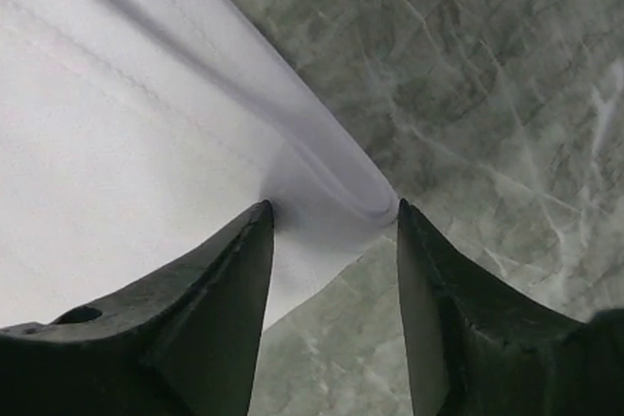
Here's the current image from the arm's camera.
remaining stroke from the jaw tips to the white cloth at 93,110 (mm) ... 12
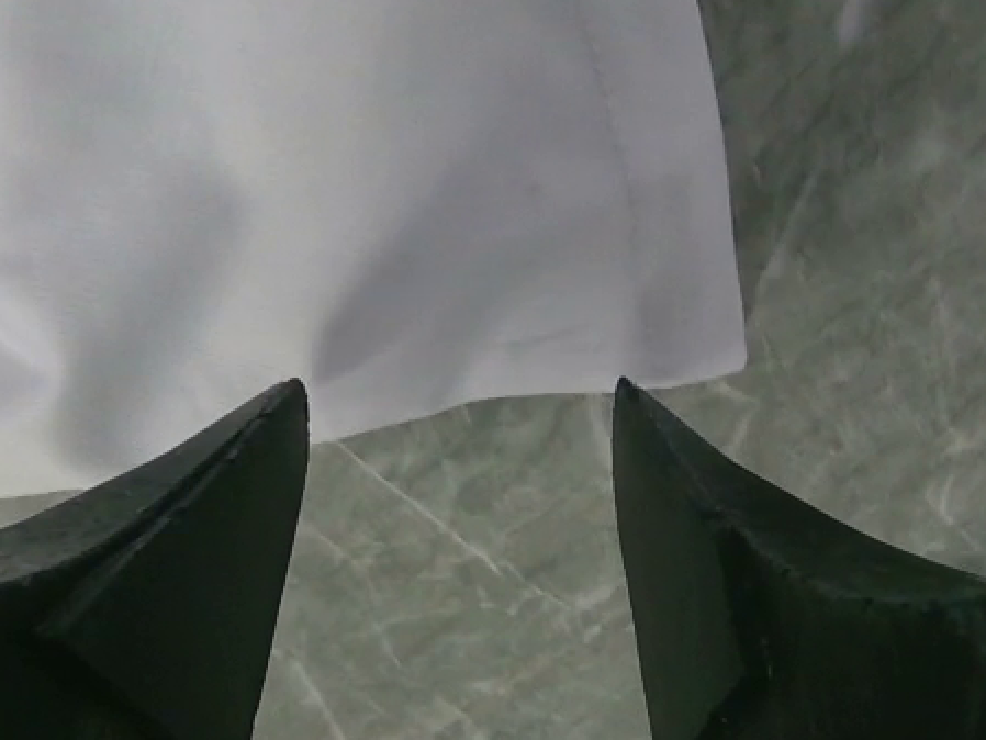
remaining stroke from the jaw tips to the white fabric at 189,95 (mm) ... 36
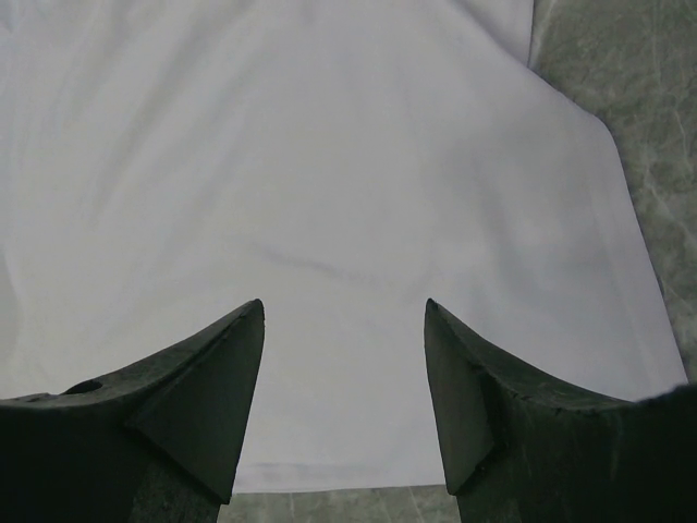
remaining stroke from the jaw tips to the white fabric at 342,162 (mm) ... 147
